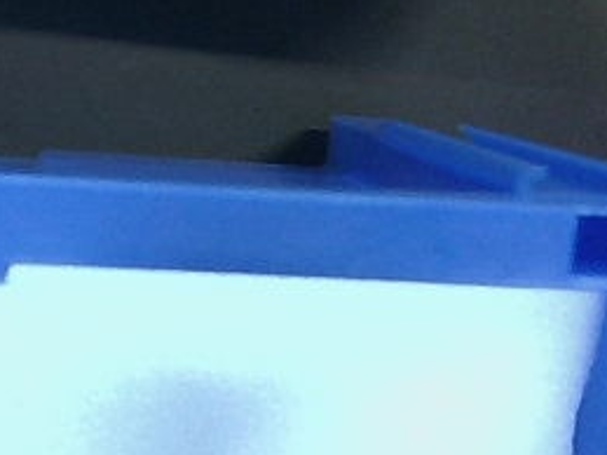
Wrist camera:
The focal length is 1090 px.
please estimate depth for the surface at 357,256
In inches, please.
~5.7 inches
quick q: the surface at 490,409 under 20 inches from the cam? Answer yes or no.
yes
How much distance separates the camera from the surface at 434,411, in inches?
~10.6 inches
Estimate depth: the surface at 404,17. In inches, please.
~11.2 inches
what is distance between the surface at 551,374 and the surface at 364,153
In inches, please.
~2.8 inches
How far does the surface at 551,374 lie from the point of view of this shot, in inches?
~10.8 inches
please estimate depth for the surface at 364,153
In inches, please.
~10.1 inches
